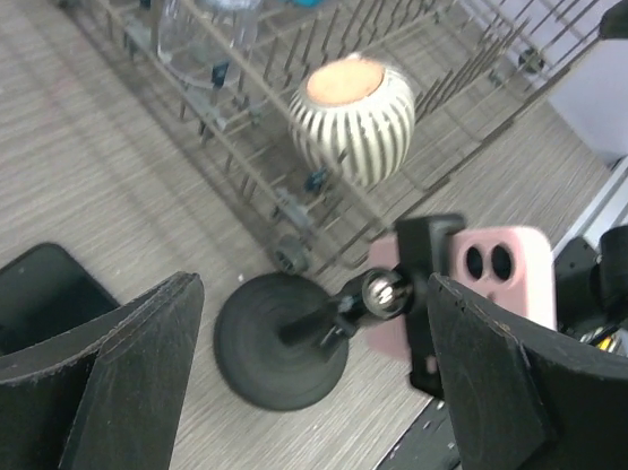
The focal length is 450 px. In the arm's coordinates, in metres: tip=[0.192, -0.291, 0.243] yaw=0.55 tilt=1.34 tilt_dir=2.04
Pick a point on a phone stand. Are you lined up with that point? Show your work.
Phone stand: at (284, 332)
Going straight down, the gripper lands at: (219, 371)
Offset right in the picture ≈ 0.046 m
Offset up in the picture ≈ 0.029 m
Picture right, in the arm's axes = (cos(yaw), sin(yaw)) = (cos(0.55), sin(0.55)) = (0.853, 0.523)
Picture up, in the arm's axes = (-sin(yaw), cos(yaw)) = (-0.523, 0.853)
Move = offset right × picture right + offset up × picture up = 0.046 × (0.853, 0.523) + 0.029 × (-0.523, 0.853) = (0.024, 0.049) m
Goal = tip + move = (0.192, -0.291) + (0.024, 0.049) = (0.216, -0.242) m
Length of the move = √(0.024² + 0.049²) = 0.055 m
Lined up (within 0.02 m)? 0.055 ≥ 0.02, so no
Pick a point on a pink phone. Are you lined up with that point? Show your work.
Pink phone: at (502, 264)
Going straight down, the gripper lands at: (219, 371)
Offset right in the picture ≈ 0.092 m
Offset up in the picture ≈ 0.021 m
Picture right, in the arm's axes = (cos(yaw), sin(yaw)) = (cos(0.55), sin(0.55)) = (0.853, 0.523)
Picture up, in the arm's axes = (-sin(yaw), cos(yaw)) = (-0.523, 0.853)
Move = offset right × picture right + offset up × picture up = 0.092 × (0.853, 0.523) + 0.021 × (-0.523, 0.853) = (0.067, 0.066) m
Goal = tip + move = (0.192, -0.291) + (0.067, 0.066) = (0.259, -0.225) m
Length of the move = √(0.067² + 0.066²) = 0.094 m
Lined up (within 0.02 m)? 0.094 ≥ 0.02, so no
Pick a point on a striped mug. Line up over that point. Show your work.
Striped mug: at (352, 107)
Going straight down, the gripper lands at: (219, 371)
Offset right in the picture ≈ 0.058 m
Offset up in the picture ≈ 0.163 m
Picture right, in the arm's axes = (cos(yaw), sin(yaw)) = (cos(0.55), sin(0.55)) = (0.853, 0.523)
Picture up, in the arm's axes = (-sin(yaw), cos(yaw)) = (-0.523, 0.853)
Move = offset right × picture right + offset up × picture up = 0.058 × (0.853, 0.523) + 0.163 × (-0.523, 0.853) = (-0.036, 0.169) m
Goal = tip + move = (0.192, -0.291) + (-0.036, 0.169) = (0.156, -0.122) m
Length of the move = √((-0.036)² + 0.169²) = 0.173 m
Lined up to begin with (within 0.02 m)? 0.173 ≥ 0.02, so no
